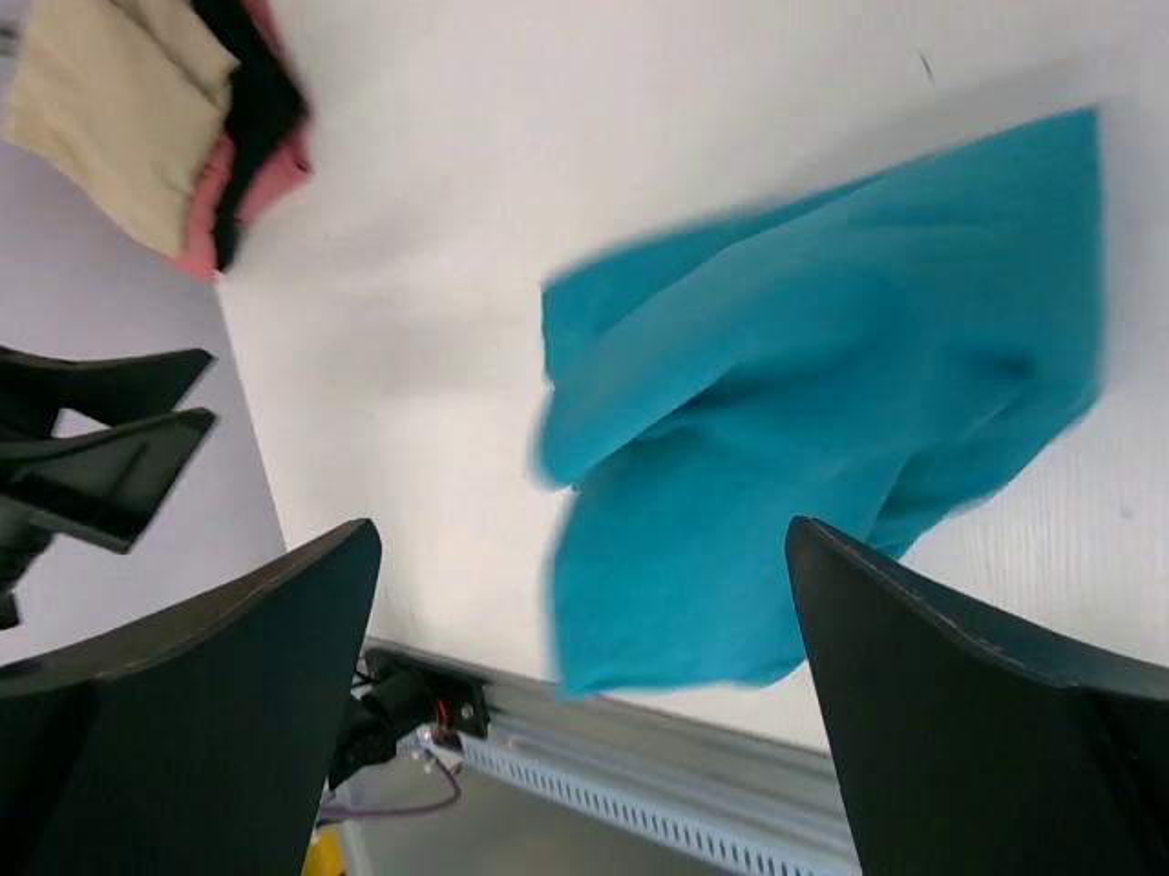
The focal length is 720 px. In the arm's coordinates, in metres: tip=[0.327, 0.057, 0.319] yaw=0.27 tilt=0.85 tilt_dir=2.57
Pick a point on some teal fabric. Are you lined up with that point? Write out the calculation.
Teal fabric: at (895, 391)
Going straight down, the gripper lands at: (890, 371)
Offset right in the picture ≈ 0.002 m
Offset up in the picture ≈ -0.010 m
Picture right, in the arm's axes = (cos(yaw), sin(yaw)) = (cos(0.27), sin(0.27)) = (0.964, 0.267)
Picture up, in the arm's axes = (-sin(yaw), cos(yaw)) = (-0.267, 0.964)
Move = offset right × picture right + offset up × picture up = 0.002 × (0.964, 0.267) + (-0.010) × (-0.267, 0.964) = (0.005, -0.009) m
Goal = tip + move = (0.327, 0.057) + (0.005, -0.009) = (0.332, 0.048) m
Distance to move = √(0.005² + (-0.009)²) = 0.010 m
Lined up (within 0.02 m)? 0.010 < 0.02, so yes
